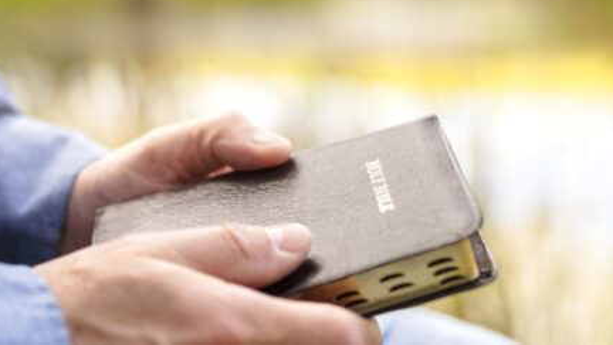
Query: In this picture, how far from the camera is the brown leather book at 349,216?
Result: 0.745 m.
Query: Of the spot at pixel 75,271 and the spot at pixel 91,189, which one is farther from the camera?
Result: The spot at pixel 91,189.
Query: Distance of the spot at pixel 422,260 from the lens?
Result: 0.701 m.
